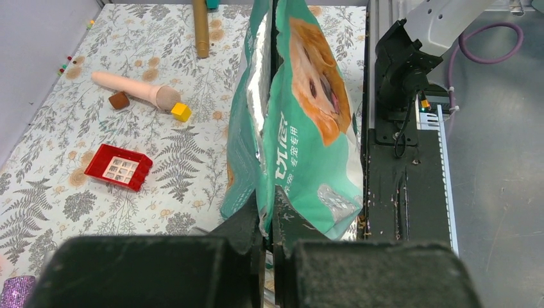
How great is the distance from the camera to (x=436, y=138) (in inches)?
18.78

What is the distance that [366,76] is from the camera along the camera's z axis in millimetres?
561

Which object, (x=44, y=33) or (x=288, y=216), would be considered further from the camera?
(x=44, y=33)

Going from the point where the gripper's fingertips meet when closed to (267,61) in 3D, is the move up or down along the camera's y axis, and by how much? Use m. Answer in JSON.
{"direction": "up", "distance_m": 0.061}

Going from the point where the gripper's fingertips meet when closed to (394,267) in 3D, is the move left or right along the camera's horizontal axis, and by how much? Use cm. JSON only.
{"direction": "right", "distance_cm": 1.6}

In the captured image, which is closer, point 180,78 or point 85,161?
point 85,161

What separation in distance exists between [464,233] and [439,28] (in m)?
0.294

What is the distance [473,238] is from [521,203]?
0.321 feet

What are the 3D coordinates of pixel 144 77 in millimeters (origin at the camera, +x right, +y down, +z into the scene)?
(-295, -182, 626)

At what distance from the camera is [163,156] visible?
52.8 centimetres

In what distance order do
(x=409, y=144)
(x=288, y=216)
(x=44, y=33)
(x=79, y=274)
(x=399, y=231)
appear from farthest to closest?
(x=44, y=33) → (x=409, y=144) → (x=399, y=231) → (x=288, y=216) → (x=79, y=274)

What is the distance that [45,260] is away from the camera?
464 millimetres

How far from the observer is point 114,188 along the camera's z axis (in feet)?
1.669

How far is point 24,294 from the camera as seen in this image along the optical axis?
41.5 cm

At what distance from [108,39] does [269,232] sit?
800mm

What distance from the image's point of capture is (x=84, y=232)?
1.566ft

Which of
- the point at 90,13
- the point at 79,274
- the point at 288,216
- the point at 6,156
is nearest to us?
the point at 79,274

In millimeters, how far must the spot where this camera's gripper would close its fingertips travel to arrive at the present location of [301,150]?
48

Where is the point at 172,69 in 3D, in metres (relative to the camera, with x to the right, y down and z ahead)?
(-0.230, -0.199, 0.626)

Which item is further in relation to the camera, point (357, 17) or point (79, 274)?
point (357, 17)

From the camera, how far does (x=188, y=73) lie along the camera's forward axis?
2.016 feet

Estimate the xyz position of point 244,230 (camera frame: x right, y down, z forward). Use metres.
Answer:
(-0.009, 0.023, 0.086)

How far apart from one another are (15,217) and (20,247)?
6.3cm

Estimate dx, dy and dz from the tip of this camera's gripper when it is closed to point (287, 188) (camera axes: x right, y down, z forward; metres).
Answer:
(0.011, 0.001, 0.019)

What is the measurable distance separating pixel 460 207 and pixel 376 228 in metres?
0.136

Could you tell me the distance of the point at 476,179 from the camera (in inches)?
17.35

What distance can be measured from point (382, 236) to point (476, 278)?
13.4cm
